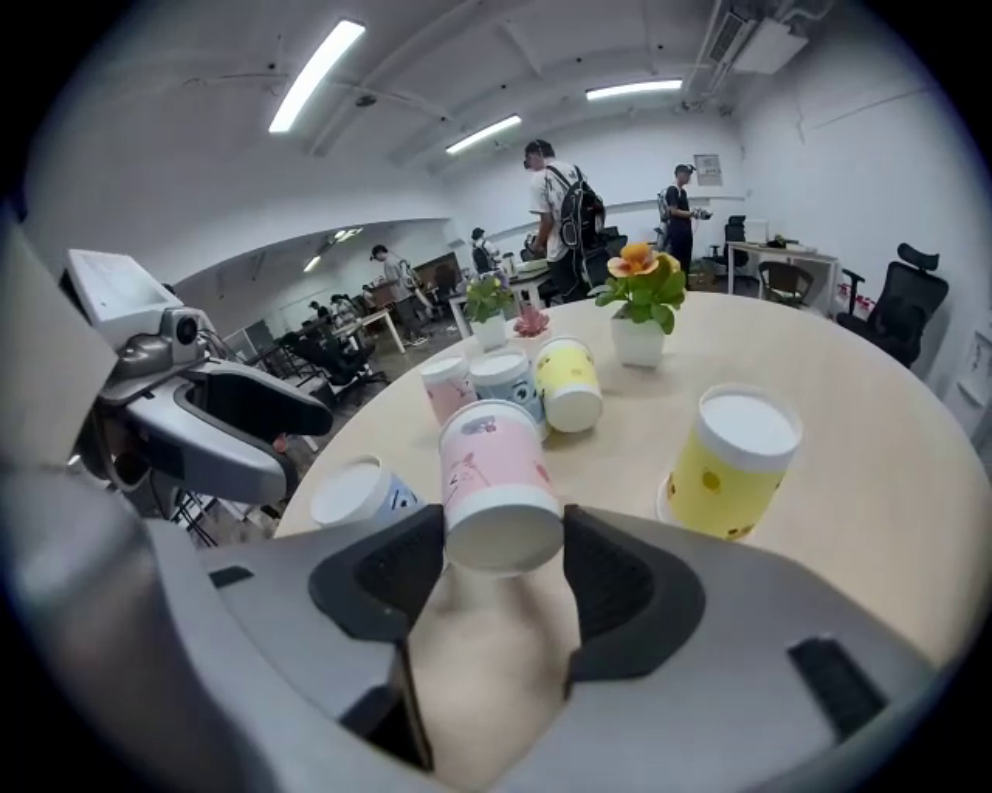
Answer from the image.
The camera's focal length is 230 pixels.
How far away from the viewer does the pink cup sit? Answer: 0.091m
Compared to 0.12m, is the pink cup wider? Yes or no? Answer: no
